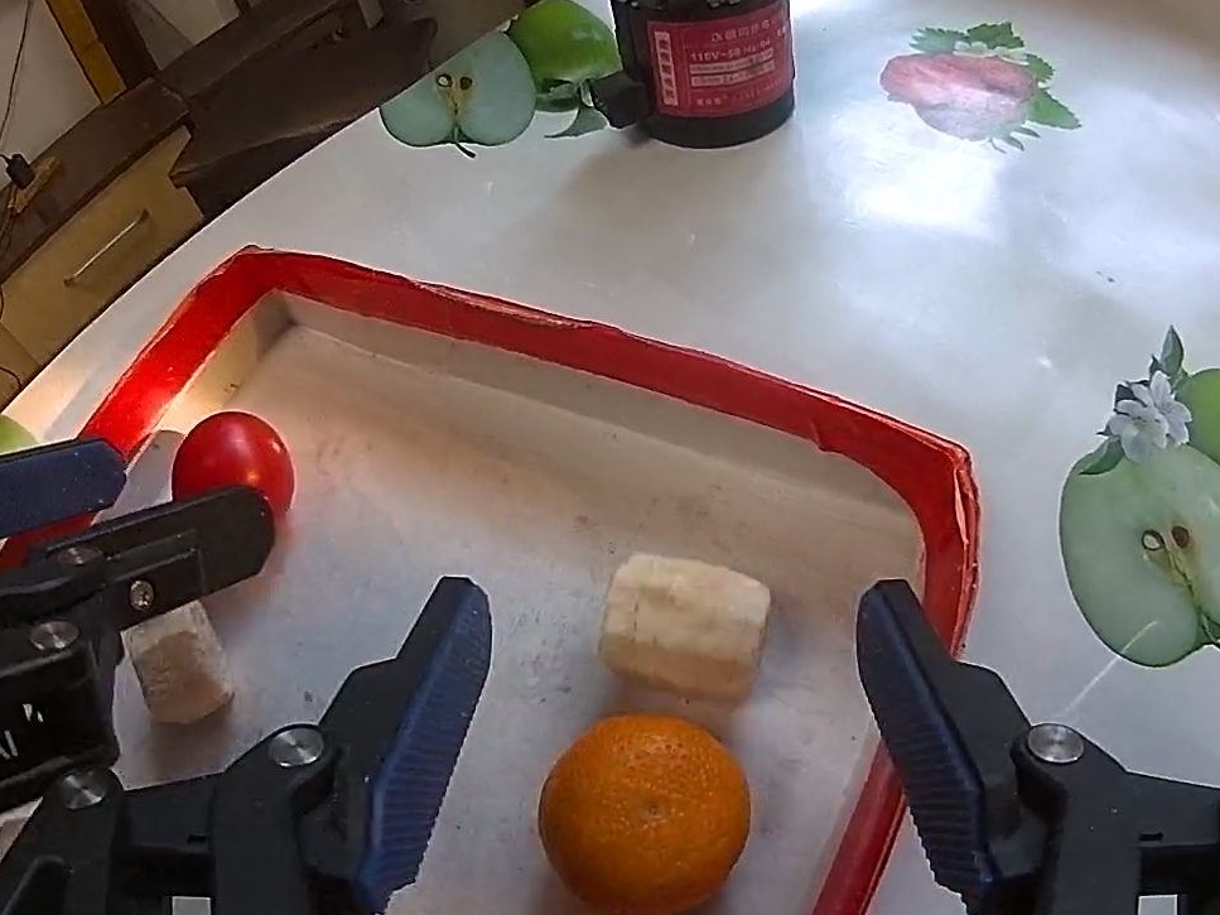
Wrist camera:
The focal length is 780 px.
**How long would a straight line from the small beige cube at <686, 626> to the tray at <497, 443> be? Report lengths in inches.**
approximately 2.9 inches

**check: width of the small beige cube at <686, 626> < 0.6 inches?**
nope

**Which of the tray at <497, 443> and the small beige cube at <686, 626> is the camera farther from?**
the tray

